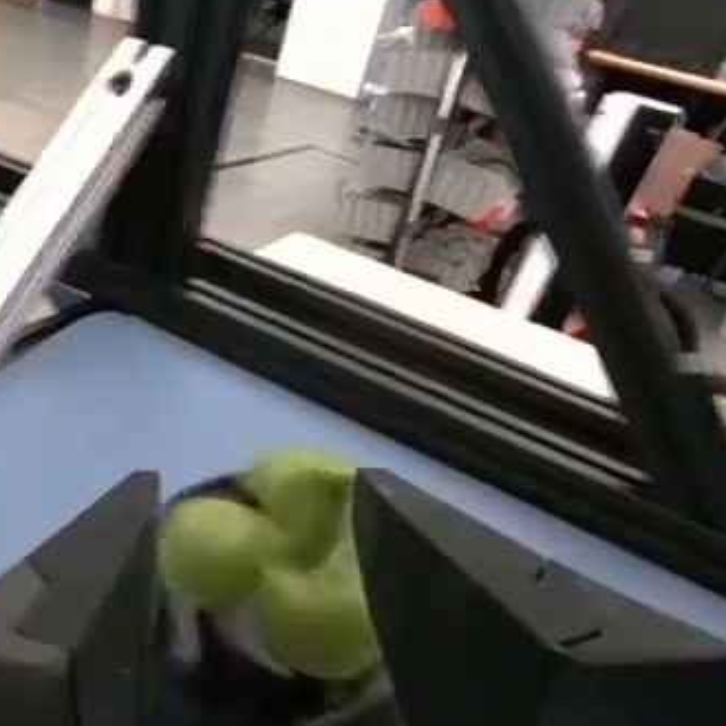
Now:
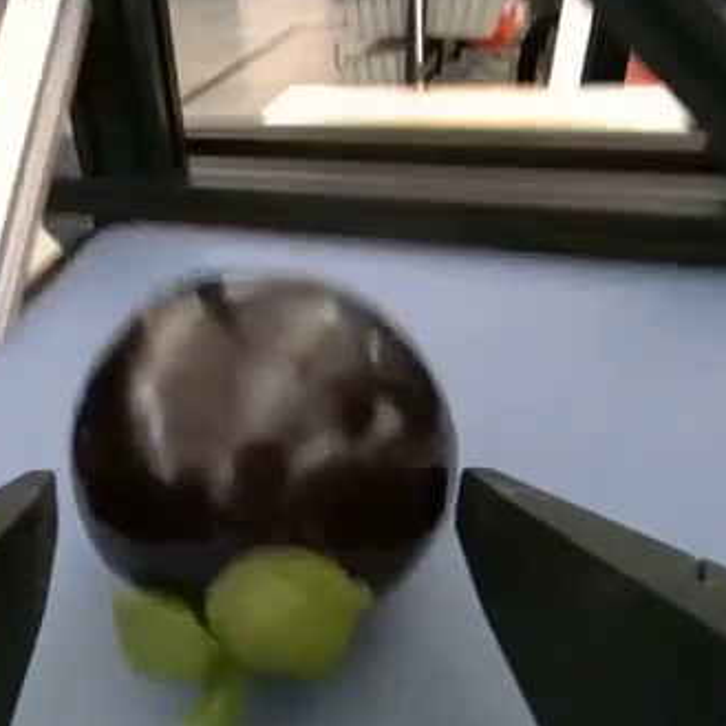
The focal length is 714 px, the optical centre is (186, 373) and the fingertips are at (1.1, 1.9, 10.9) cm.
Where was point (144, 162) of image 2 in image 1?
[156, 261]
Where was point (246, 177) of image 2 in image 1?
[239, 306]
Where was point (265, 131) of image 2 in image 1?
[268, 270]
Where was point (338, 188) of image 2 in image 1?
[316, 351]
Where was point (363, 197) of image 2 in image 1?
[334, 367]
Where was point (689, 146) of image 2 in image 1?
[604, 413]
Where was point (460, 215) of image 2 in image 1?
[409, 412]
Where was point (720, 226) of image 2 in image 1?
[619, 503]
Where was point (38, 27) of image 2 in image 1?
[108, 124]
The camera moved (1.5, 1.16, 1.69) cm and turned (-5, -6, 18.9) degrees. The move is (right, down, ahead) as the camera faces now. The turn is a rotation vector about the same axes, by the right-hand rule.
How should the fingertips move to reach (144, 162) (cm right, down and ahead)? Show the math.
Same point in image 1: (156, 261)
Lens distortion: small
Corrected for the turn = (156, 261) rotated by (5, 6, -18.9) degrees = (184, 201)
Parallax in x = 184 - 144 = 40 px
Pixels from centre = 184 - 186 = -2 px
Depth = (focal length * move right - pixels from centre * move ahead) / parallax = (714 * 1.5 - (-2) * 1.69) / 40 = (1071 - (-3.38)) / 40 = 1074.38 / 40 = 26.9 cm
Right of the camera = (x - centre x) * depth / focal length = (144 - 186) * 26.9 / 714 = -1.6 cm
Down from the camera = (y - centre y) * depth / focal length = (162 - 373) * 26.9 / 714 = -7.9 cm
Offset = (right, down, depth) - fingertips = (-1.6, -7.9, 26.9) - (1.1, 1.9, 10.9) = (-2.7, -9.8, 16.0) cm
Would closing now pinch that exact spot? no
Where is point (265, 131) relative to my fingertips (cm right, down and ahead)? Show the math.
Same point in image 1: (268, 270)
Lens distortion: small
Corrected for the turn = (268, 270) rotated by (5, 6, -18.9) degrees = (296, 170)
Parallax in y = 170 - 131 = 39 px
Pixels from centre = 170 - 373 = -203 px
Depth = (focal length * move down - pixels from centre * move ahead) / parallax = (714 * 1.16 - (-203) * 1.69) / 39 = (828.24 - (-343.07)) / 39 = 1171.31 / 39 = 30.0 cm
Right of the camera = (x - centre x) * depth / focal length = (265 - 186) * 30.0 / 714 = 3.3 cm
Down from the camera = (y - centre y) * depth / focal length = (131 - 373) * 30.0 / 714 = -10.2 cm
Offset = (right, down, depth) - fingertips = (3.3, -10.2, 30.0) - (1.1, 1.9, 10.9) = (2.2, -12.1, 19.1) cm
Would closing now pinch that exact spot? no
